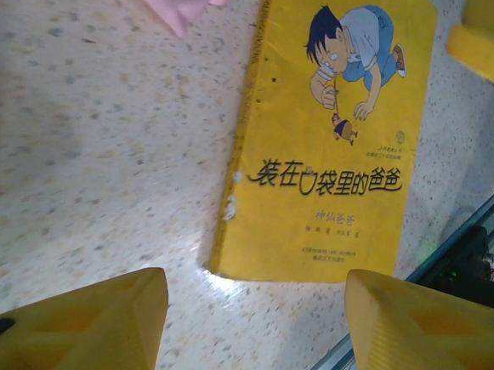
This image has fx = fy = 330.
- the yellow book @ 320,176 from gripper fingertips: 11.5cm
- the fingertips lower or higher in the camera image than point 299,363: higher
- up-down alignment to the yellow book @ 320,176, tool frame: down: 2.2cm
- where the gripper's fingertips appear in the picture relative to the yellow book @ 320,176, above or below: below
